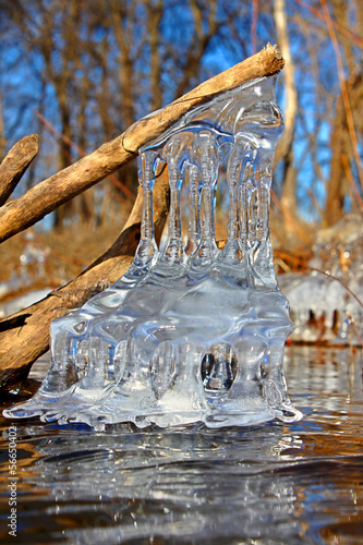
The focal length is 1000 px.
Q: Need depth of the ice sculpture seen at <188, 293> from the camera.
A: 33.2 in
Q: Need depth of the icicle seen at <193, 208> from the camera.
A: 35.0 in
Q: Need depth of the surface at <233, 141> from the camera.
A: 34.5 in
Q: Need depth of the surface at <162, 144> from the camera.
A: 34.7 in
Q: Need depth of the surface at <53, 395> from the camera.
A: 34.8 in
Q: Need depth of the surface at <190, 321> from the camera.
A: 32.3 in
